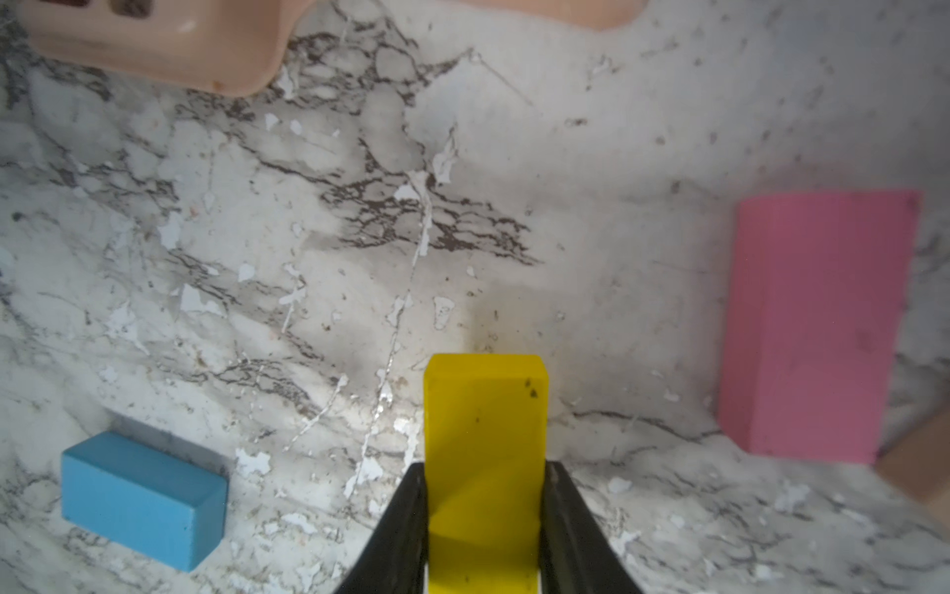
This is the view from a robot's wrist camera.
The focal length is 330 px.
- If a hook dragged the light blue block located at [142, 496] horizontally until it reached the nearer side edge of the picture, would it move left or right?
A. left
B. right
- A.
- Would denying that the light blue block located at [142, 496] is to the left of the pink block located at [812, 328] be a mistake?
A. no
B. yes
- B.
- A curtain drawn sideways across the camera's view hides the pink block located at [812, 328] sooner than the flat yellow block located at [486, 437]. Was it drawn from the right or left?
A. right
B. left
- A.
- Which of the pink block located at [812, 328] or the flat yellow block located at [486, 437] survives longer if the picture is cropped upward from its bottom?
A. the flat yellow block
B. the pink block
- B.
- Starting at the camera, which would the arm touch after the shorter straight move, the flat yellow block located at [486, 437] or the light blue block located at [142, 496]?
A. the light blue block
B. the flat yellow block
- B.
